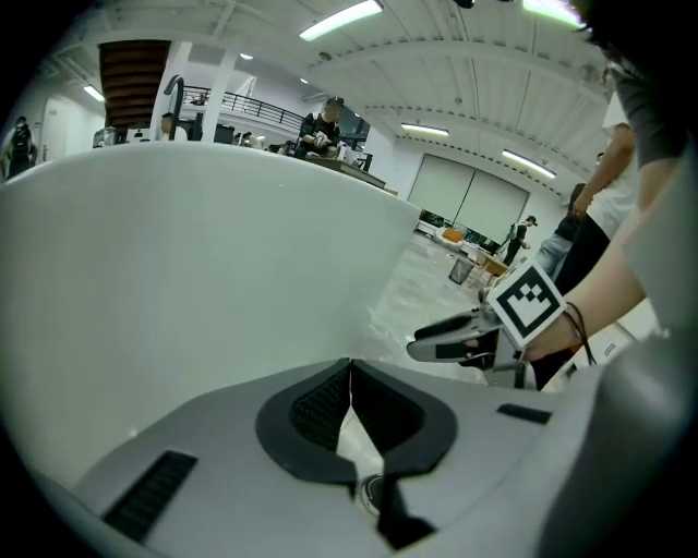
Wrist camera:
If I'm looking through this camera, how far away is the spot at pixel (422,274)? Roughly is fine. 174 centimetres.
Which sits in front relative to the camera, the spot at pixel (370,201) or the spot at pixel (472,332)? The spot at pixel (472,332).
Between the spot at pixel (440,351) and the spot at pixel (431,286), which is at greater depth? The spot at pixel (431,286).
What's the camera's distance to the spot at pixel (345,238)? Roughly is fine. 27 centimetres.
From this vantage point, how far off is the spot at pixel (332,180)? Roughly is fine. 19 centimetres.
